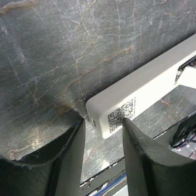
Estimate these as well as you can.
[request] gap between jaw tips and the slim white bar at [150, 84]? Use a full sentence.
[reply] The gap from the gripper tips to the slim white bar at [150, 84] is around 4.9 centimetres.
